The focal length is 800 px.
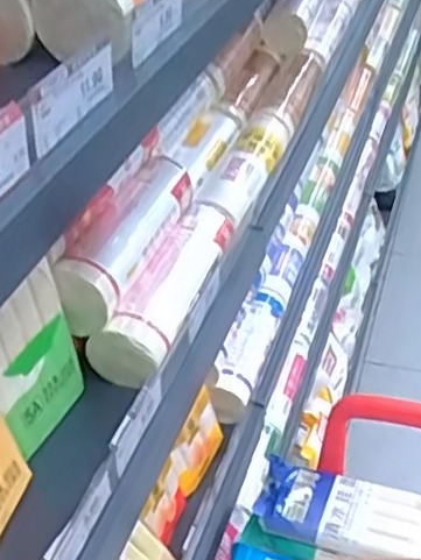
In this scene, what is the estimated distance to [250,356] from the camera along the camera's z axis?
1.19m

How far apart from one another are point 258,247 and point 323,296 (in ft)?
2.97

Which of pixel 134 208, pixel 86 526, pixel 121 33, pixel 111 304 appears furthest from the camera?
pixel 134 208

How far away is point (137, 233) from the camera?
2.616 feet

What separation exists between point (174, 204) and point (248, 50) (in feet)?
1.71

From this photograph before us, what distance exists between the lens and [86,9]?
56.3 cm

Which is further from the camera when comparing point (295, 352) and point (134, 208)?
point (295, 352)

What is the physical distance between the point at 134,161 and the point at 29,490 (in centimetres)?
36.3

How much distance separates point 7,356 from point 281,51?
0.91 meters

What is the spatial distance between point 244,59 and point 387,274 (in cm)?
171.5

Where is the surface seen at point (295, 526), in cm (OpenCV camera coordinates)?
(10.6, 30.9, 96.9)

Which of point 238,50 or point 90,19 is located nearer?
point 90,19

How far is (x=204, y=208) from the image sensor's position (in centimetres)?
90.1

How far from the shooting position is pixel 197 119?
3.529 ft

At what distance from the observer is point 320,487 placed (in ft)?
3.31

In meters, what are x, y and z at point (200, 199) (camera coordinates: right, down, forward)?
(-0.011, -0.089, 0.917)

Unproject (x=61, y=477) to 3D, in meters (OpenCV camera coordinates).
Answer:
(-0.133, 0.177, 0.709)

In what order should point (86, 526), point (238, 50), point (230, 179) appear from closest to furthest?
point (86, 526) → point (230, 179) → point (238, 50)

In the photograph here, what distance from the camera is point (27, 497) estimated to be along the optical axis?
0.67 metres

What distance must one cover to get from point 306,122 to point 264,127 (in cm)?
21.8

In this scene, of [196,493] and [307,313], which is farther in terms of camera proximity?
[307,313]

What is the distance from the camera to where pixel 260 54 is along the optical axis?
1.35m

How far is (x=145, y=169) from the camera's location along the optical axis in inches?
35.30
